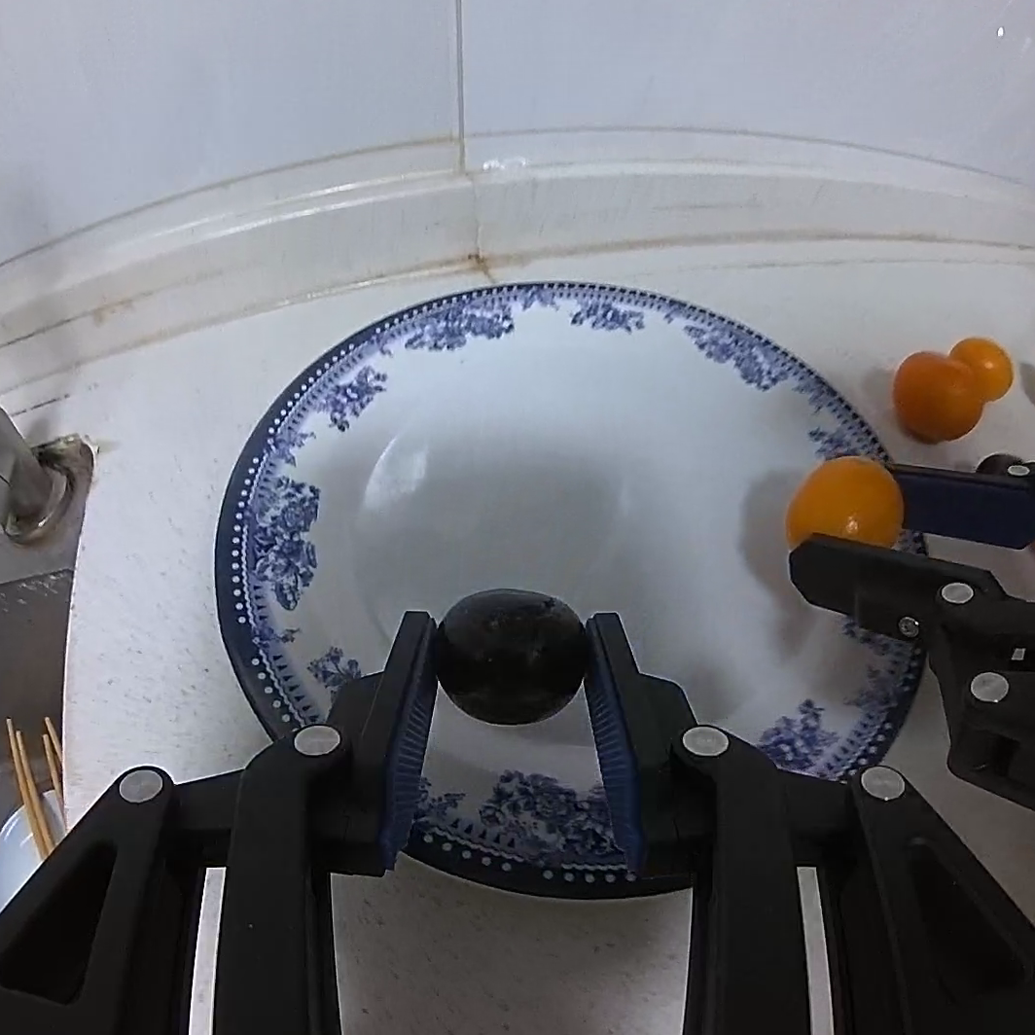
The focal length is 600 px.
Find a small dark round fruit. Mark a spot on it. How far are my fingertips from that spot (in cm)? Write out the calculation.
Where the fingertips would meet: pixel (508, 630), depth ≈ 13.1 cm
Small dark round fruit: pixel (508, 649), depth ≈ 10.5 cm
Forward = object depth - fingertip depth = 10.5 - 13.1 = -2.6 cm
Right of the fingertips ≈ 0.0 cm
Down from the fingertips ≈ -0.3 cm
Straight-line distance = √(forward² + right² + down²) = √((-2.6)² + 0.0² + (-0.3)²) = 2.6 cm
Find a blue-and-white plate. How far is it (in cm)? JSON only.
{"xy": [594, 446], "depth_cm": 19.3}
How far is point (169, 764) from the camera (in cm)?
12.5
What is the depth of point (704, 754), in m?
0.075
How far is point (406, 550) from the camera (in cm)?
16.6
